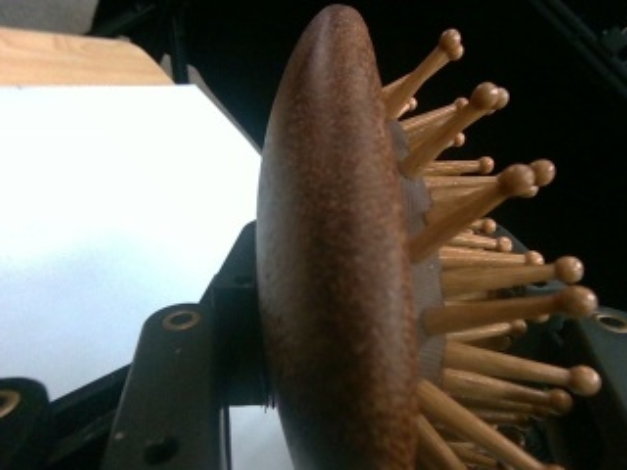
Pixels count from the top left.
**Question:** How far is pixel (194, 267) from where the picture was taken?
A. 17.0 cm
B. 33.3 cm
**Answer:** B. 33.3 cm

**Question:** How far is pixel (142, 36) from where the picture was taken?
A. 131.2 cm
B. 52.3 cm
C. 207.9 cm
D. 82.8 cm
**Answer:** A. 131.2 cm

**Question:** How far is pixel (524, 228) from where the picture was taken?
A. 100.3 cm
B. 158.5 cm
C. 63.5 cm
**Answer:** A. 100.3 cm

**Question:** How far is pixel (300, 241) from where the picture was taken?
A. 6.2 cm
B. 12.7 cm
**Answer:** A. 6.2 cm

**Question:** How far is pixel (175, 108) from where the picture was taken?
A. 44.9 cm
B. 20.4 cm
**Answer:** A. 44.9 cm

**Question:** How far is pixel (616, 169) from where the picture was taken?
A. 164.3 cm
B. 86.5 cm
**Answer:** B. 86.5 cm

